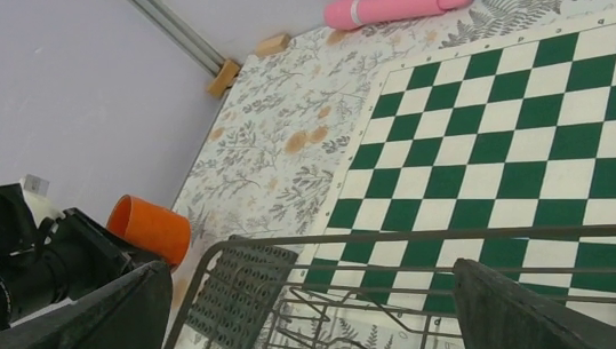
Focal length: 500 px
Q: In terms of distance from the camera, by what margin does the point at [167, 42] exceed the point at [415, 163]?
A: The point at [167, 42] is farther from the camera than the point at [415, 163] by 42.6 cm.
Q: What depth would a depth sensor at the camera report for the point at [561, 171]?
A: Judging by eye, the point at [561, 171] is 40.3 cm from the camera.
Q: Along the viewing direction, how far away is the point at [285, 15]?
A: The point at [285, 15] lies at roughly 83.8 cm from the camera.
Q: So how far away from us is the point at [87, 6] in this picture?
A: Looking through the camera, the point at [87, 6] is about 83.6 cm away.
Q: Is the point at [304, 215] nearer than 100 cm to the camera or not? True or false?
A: True
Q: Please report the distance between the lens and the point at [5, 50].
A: The point at [5, 50] sits 74.2 cm from the camera.
